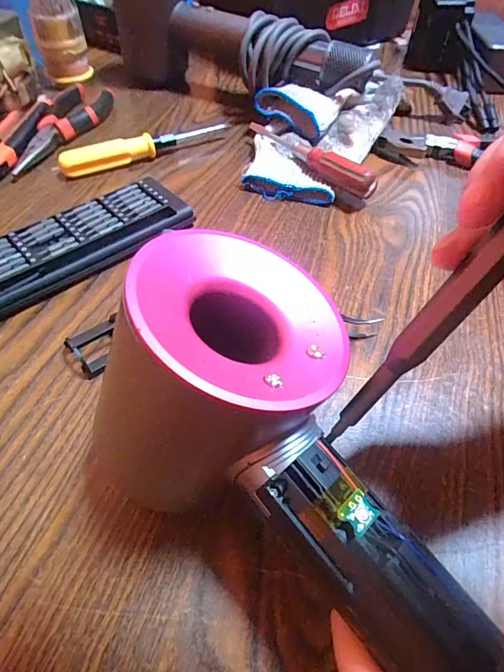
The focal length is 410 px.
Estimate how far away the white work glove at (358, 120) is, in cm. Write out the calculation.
Edges: (393, 75), (340, 155)
Real span parallel to the image plane: about 9.2 cm
Span in the image = sqrt((393 - 340)^2 + (155 - 75)^2) = 96 px
Distance from the camera = focal length * real span / span in the image = 410 * 9.2 / 96 = 39.3 cm
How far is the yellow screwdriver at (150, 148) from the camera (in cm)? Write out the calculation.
Edges: (58, 167), (228, 128)
Real span parallel to the image plane: about 15.8 cm
Span in the image = sqrt((228 - 58)^2 + (167 - 128)^2) = 174 px
Distance from the camera = focal length * real span / span in the image = 410 * 15.8 / 174 = 37.2 cm
